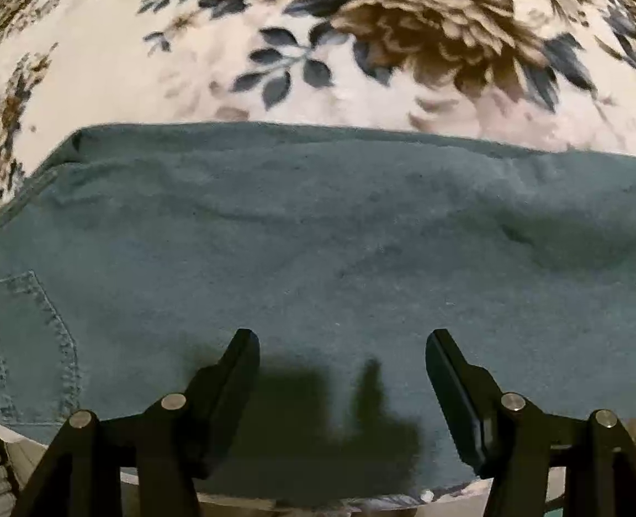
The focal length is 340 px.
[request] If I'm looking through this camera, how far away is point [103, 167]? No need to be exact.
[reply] I'd estimate 21 centimeters.
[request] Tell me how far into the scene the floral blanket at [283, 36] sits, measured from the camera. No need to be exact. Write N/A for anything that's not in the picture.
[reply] Approximately 21 centimeters.
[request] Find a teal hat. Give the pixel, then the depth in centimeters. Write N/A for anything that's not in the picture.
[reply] N/A
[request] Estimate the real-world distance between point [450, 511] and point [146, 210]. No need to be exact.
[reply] Approximately 78 centimeters.
